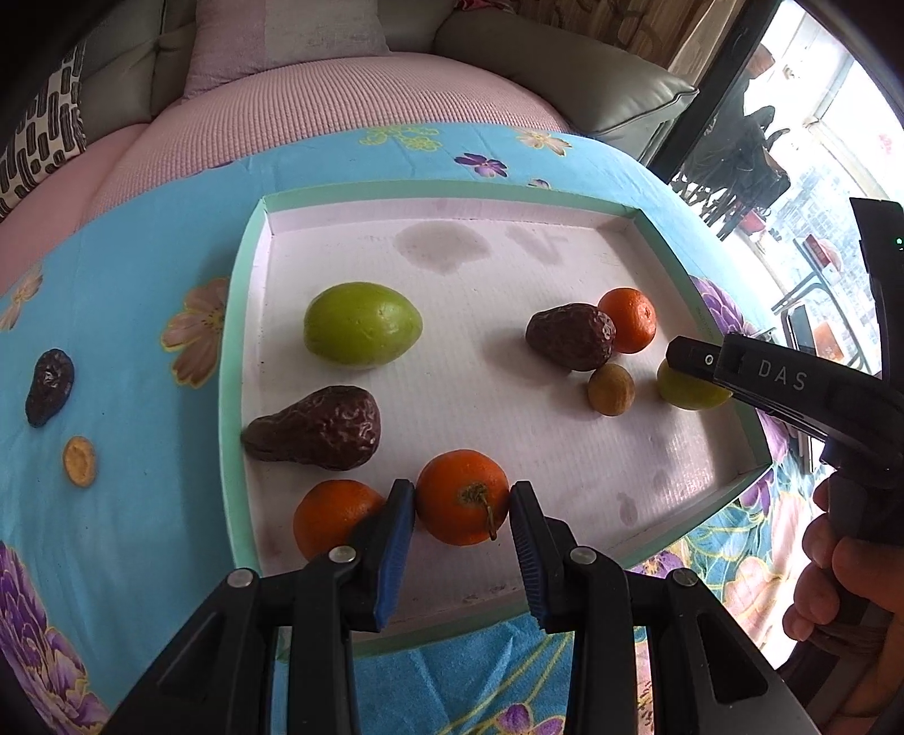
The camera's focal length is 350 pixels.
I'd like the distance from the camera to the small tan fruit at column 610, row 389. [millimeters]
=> The small tan fruit at column 610, row 389 is at a depth of 162 millimeters.
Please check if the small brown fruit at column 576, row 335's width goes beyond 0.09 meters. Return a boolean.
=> False
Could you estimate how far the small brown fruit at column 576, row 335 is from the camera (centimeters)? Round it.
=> The small brown fruit at column 576, row 335 is at a depth of 16 centimeters.
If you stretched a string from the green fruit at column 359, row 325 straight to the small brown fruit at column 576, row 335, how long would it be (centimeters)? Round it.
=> The vector from the green fruit at column 359, row 325 to the small brown fruit at column 576, row 335 has a length of 10 centimeters.
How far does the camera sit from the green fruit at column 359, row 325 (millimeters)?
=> Along the camera's viewing axis, the green fruit at column 359, row 325 is 132 millimeters out.
